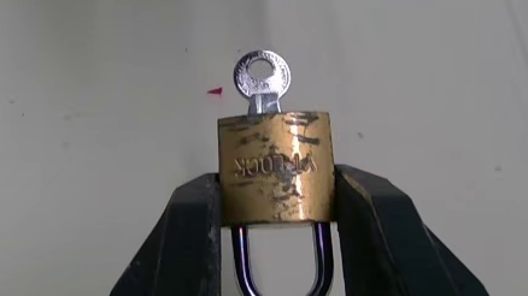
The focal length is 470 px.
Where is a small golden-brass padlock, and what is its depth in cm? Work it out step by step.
Position in the image: (275, 157)
Edge pixels: (219, 170), (332, 166)
Size in the image = √((332 − 219)² + (170 − 166)²) = 113 px
Real size ≈ 2.3 cm
Depth = focal length × real size ÷ size in the image = 470 × 2.3 ÷ 113 = 9.6 cm
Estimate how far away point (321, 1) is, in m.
0.229
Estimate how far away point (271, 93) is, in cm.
10.2
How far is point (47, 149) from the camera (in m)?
0.152
